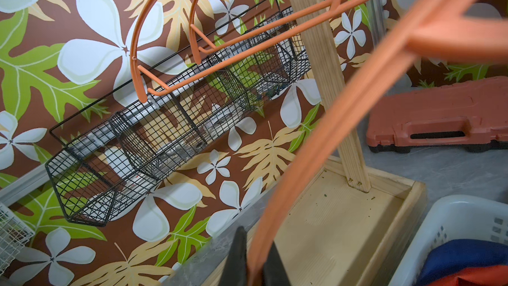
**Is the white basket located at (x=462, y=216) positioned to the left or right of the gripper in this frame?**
right

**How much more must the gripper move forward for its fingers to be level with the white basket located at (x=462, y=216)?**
12 cm

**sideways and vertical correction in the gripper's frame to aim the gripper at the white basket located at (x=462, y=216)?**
right: 28 cm, down: 12 cm

